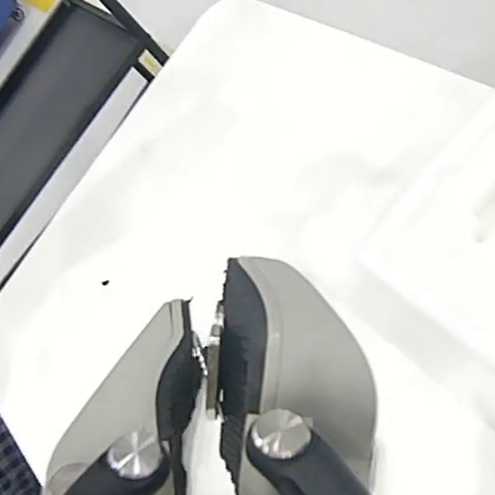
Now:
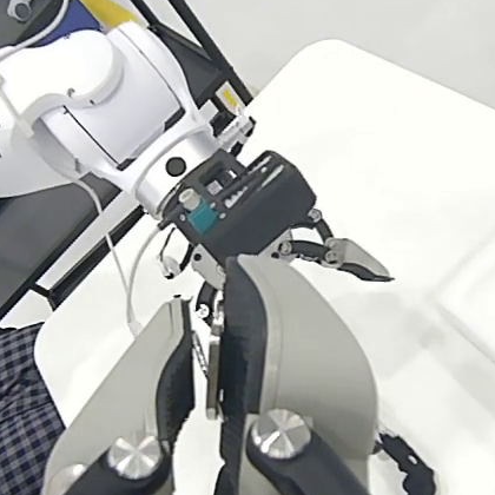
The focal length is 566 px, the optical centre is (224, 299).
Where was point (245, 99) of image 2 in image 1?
[163, 64]
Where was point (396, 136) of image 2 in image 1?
[307, 90]
